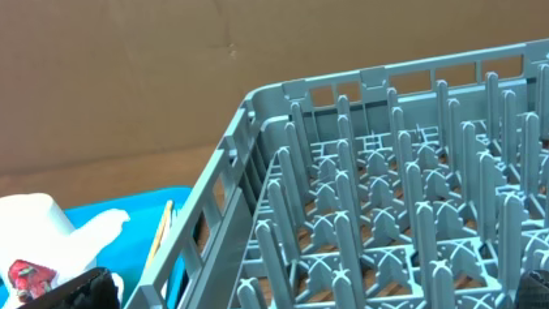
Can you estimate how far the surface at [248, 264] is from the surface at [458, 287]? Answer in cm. Approx. 17.0 centimeters
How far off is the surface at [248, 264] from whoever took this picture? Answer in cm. Approx. 36.8 centimeters
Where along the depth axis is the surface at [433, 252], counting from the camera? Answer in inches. Approx. 10.6 inches
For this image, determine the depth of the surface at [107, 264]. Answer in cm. Approx. 44.7 centimeters
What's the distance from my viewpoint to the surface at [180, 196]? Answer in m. Approx. 0.507 meters
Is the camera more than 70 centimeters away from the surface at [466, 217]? No
